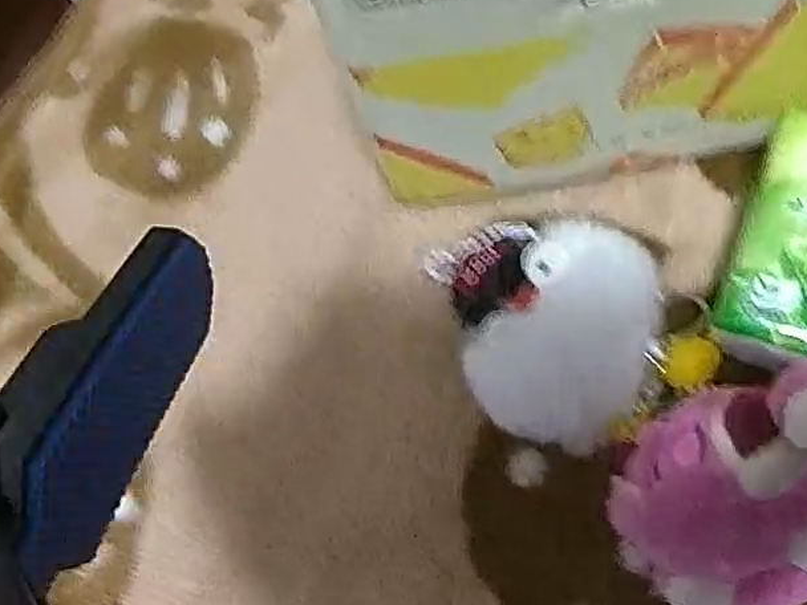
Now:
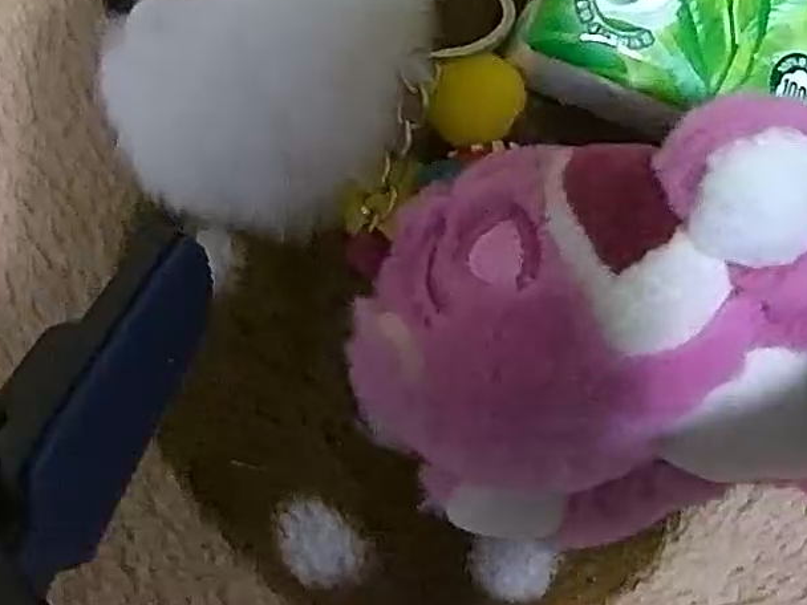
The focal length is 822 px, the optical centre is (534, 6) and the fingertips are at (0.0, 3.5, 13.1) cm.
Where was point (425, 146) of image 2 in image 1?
[661, 390]
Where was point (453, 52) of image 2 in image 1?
[675, 337]
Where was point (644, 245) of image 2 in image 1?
[759, 442]
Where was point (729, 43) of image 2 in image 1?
out of view
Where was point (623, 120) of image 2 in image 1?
[769, 365]
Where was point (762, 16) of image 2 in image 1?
out of view
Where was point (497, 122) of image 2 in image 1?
[702, 374]
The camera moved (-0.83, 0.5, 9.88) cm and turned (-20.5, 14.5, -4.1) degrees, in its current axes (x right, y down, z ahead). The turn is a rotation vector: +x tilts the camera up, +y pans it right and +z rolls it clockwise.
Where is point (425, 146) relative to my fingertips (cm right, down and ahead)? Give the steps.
In image 1: (661, 390)
Lens distortion: too large to triangulate
Depth ≈ 12.7 cm
Right of the camera = (x - centre x) × depth / focal length = (425 - 534) × 12.7 / 822 = -1.7 cm
Down from the camera = (y - centre y) × depth / focal length = (146 - 6) × 12.7 / 822 = 2.2 cm
Offset = (right, down, depth) - fingertips = (-1.7, 2.2, 12.7) - (0.0, 3.5, 13.1) = (-1.7, -1.3, -0.4) cm
Is that point where the fingertips would close? maybe
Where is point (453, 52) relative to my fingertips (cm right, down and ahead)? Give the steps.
In image 1: (675, 337)
Lens distortion: too large to triangulate
Depth ≈ 12.7 cm
Right of the camera = (x - centre x) × depth / focal length = (453 - 534) × 12.7 / 822 = -1.3 cm
Down from the camera = (y - centre y) × depth / focal length = (52 - 6) × 12.7 / 822 = 0.7 cm
Offset = (right, down, depth) - fingertips = (-1.3, 0.7, 12.7) - (0.0, 3.5, 13.1) = (-1.3, -2.8, -0.4) cm
Is that point where the fingertips would close? no
